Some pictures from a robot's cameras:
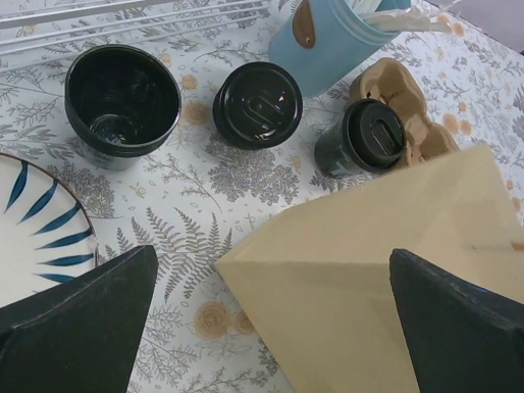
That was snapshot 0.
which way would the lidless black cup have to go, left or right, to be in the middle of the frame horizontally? Right.
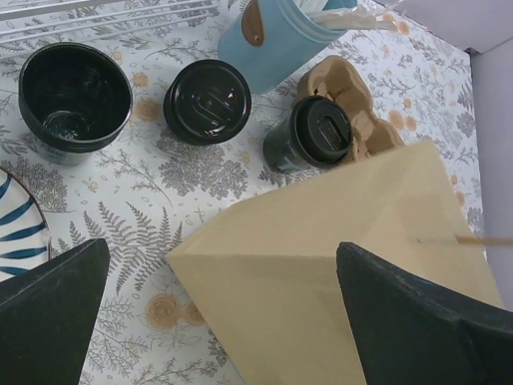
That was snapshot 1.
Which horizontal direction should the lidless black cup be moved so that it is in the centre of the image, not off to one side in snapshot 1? Right.
